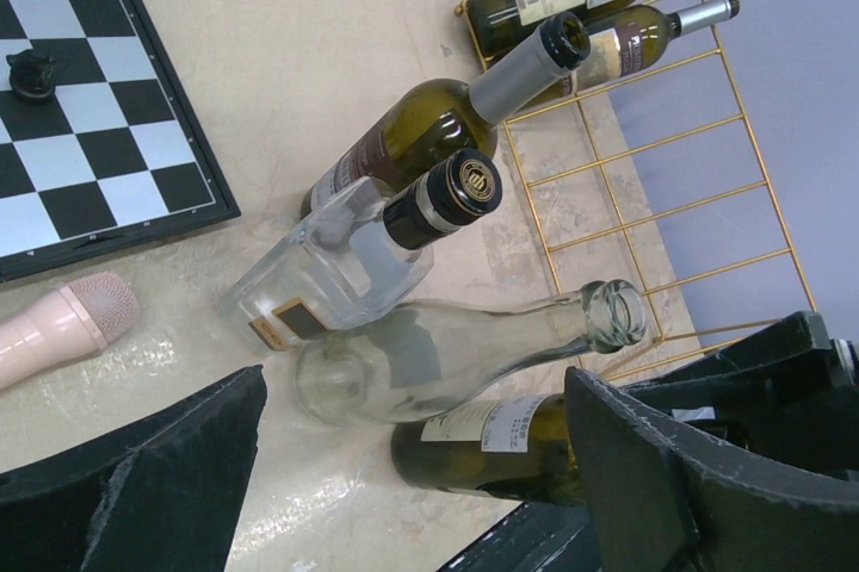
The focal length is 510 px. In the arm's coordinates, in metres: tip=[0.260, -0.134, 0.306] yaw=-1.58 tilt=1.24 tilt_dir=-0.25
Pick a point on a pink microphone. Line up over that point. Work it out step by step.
Pink microphone: at (66, 328)
Going straight down, the gripper lands at: (199, 426)
Gap right in the picture ≈ -0.092 m
Gap up in the picture ≈ 0.051 m
Picture right, in the arm's axes = (cos(yaw), sin(yaw)) = (cos(-1.58), sin(-1.58)) = (-0.009, -1.000)
Picture up, in the arm's axes = (-sin(yaw), cos(yaw)) = (1.000, -0.009)
Move = gap right × picture right + gap up × picture up = -0.092 × (-0.009, -1.000) + 0.051 × (1.000, -0.009) = (0.052, 0.092) m
Goal = tip + move = (0.260, -0.134) + (0.052, 0.092) = (0.312, -0.042) m
Length of the move = √(0.052² + 0.092²) = 0.106 m
Already lined up (within 0.02 m)? 0.106 ≥ 0.02, so no
